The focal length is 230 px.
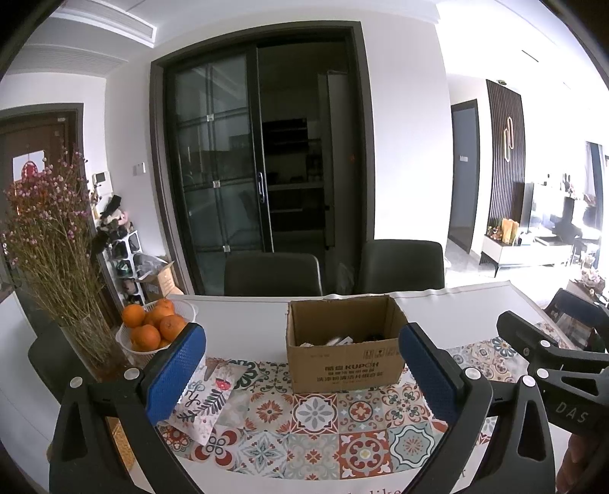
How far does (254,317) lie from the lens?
0.709 m

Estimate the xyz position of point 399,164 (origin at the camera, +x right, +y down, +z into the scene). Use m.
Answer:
(0.640, -0.617, 1.349)

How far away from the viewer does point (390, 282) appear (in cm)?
93.3

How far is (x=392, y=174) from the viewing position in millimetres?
1382

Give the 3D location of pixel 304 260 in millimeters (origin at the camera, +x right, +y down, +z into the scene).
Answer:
(8, 7, 838)

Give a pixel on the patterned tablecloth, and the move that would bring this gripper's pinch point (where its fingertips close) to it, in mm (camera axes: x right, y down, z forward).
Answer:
(315, 418), offset (28, 283, 256)

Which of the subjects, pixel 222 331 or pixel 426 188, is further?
pixel 426 188

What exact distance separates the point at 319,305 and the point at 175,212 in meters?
1.615

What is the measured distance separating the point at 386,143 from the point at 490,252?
1983 millimetres

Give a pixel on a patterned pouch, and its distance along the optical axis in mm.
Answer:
[205,398], 374 mm

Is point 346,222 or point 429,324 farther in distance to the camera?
point 346,222

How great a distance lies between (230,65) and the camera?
1193 mm

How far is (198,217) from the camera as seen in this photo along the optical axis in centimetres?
169.9

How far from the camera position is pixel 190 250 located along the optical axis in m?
1.799

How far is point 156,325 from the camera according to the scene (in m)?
0.515

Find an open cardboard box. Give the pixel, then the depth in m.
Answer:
(344,364), 0.399 m

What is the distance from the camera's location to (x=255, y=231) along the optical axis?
67.66 inches

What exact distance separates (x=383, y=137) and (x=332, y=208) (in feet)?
2.179

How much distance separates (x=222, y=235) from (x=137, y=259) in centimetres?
77.0
